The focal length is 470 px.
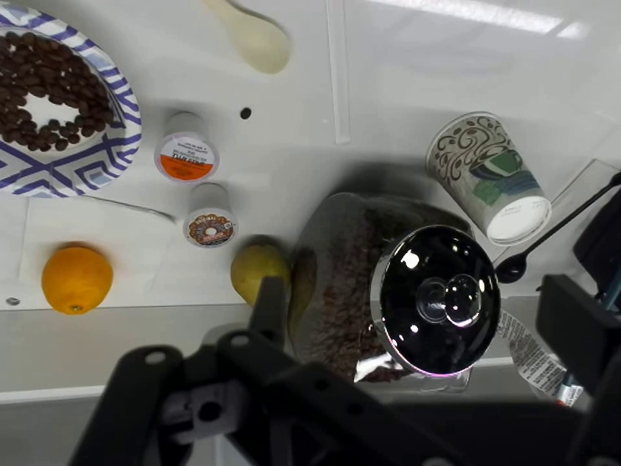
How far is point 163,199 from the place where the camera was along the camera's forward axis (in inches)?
18.17

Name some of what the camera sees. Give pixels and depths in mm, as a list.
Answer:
- pear (255, 266): 487 mm

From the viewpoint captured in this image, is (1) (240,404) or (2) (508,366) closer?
(1) (240,404)

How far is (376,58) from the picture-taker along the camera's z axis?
1.320ft

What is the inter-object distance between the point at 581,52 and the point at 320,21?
0.823 ft

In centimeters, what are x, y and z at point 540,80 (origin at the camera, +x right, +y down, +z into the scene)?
(21.9, -14.5, 44.8)

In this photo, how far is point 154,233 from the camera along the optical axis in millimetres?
487

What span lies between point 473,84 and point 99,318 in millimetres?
463

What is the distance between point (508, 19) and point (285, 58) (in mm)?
193

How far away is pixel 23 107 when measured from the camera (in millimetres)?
375

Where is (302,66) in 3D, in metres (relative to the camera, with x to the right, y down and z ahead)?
(-0.007, -0.138, 0.396)

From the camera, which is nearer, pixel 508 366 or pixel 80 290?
pixel 80 290

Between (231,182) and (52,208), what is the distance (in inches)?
6.45

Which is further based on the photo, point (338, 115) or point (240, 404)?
point (338, 115)

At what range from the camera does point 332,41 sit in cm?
38.5

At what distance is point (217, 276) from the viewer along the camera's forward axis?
0.548 meters

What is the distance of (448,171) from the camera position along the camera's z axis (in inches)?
17.91

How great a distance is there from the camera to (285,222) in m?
0.511
